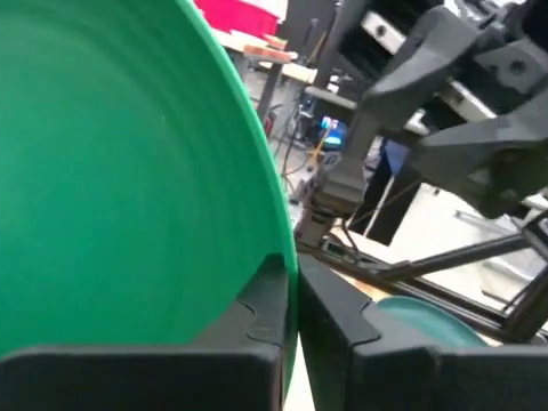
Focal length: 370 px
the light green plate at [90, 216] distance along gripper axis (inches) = 1.8
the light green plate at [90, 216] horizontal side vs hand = left
